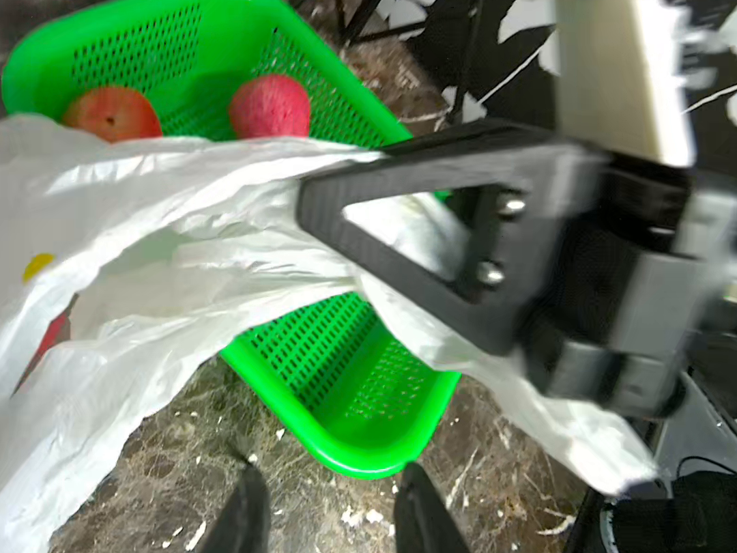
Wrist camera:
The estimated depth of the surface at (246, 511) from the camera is 78 millimetres.
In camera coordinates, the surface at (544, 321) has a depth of 143 millimetres.
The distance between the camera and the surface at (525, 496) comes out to 488 millimetres.
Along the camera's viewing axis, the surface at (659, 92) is 129 millimetres out.
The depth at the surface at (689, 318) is 129 millimetres.
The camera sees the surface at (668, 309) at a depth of 128 millimetres.
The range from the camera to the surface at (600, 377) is 137 millimetres.
